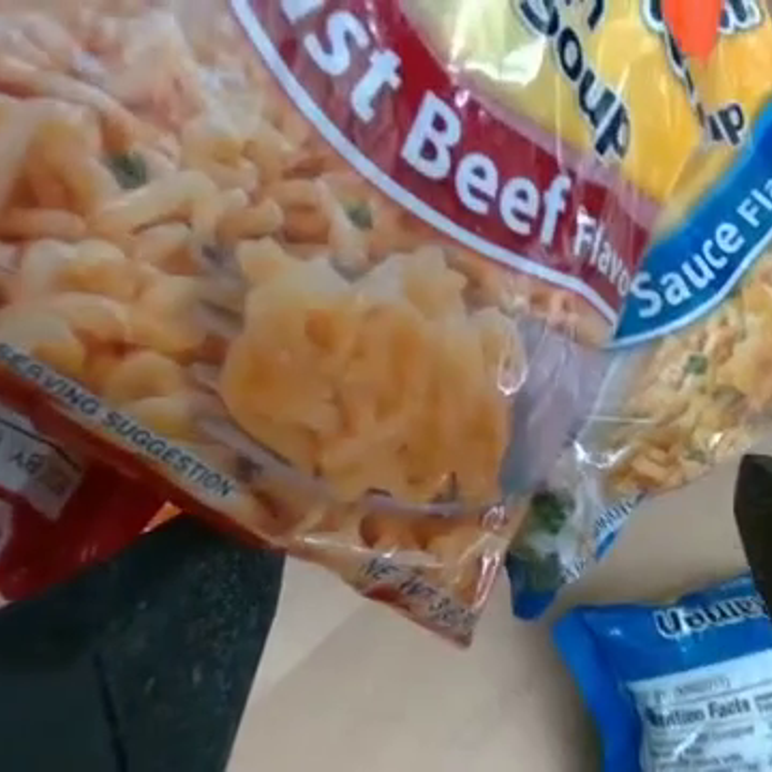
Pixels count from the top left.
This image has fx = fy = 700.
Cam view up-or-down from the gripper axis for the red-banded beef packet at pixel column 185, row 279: Up
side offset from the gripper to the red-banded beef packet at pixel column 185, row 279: 3.6 centimetres left
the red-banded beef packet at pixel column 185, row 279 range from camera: 7.1 centimetres
